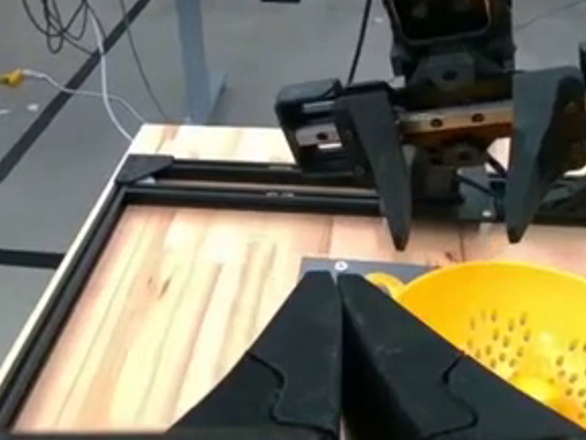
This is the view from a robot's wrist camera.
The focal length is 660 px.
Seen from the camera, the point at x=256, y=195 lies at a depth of 30 inches.
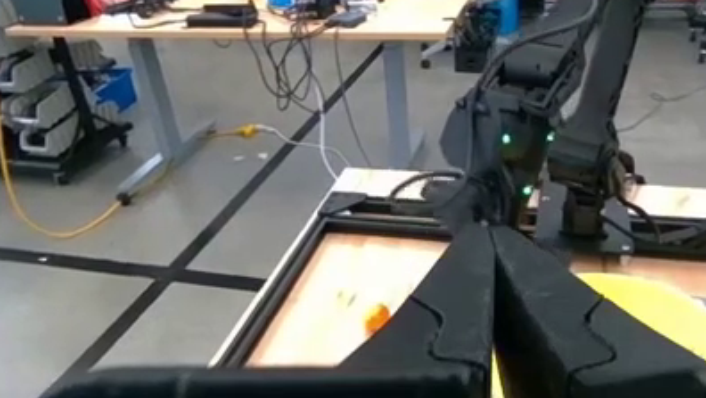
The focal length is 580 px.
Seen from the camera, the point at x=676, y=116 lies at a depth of 110 inches.
